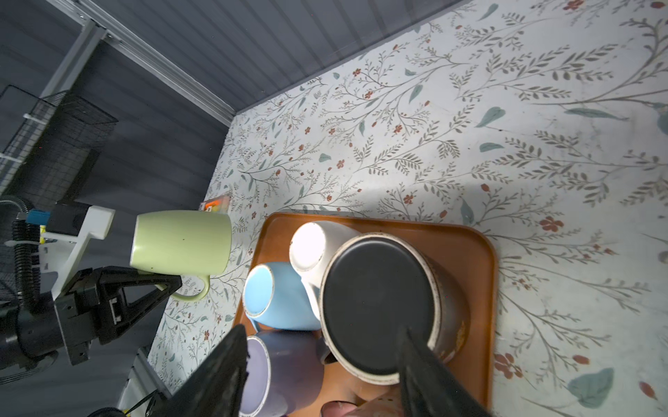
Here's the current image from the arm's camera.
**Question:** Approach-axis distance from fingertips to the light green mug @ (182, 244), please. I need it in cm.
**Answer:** around 17.1 cm

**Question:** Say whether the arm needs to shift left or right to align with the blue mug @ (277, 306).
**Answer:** left

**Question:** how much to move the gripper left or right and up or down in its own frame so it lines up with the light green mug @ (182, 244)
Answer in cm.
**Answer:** left 16.5 cm; down 8.0 cm

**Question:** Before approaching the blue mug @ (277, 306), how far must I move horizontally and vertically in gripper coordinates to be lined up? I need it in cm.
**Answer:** left 4.8 cm; down 12.6 cm

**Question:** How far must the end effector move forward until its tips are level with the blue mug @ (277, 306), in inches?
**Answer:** around 4.9 in

